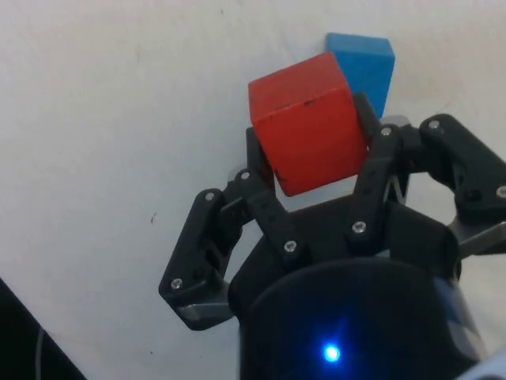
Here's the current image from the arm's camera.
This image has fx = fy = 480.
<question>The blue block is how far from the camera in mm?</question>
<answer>344 millimetres.</answer>
